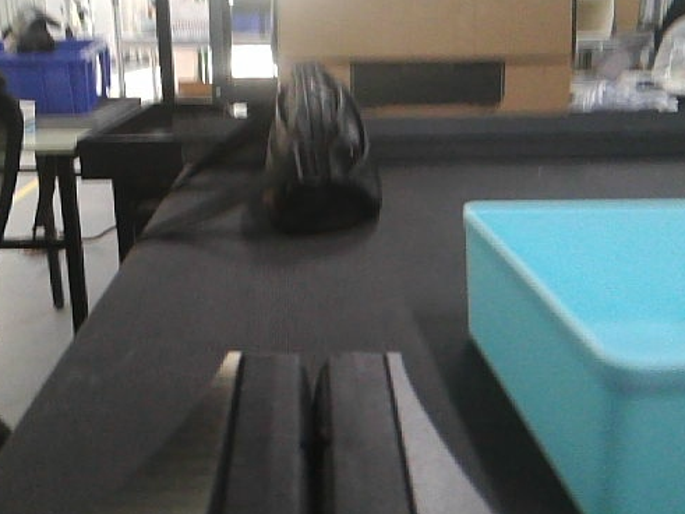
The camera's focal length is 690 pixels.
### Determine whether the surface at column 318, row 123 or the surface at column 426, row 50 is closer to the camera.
the surface at column 318, row 123

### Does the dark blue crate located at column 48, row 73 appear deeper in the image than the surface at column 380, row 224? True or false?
true

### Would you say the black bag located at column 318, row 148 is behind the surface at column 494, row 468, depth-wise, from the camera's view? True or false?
true

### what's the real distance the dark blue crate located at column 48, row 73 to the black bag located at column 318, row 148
133.7 cm

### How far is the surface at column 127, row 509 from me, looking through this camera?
7.7 cm

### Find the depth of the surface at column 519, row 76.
106.8 cm

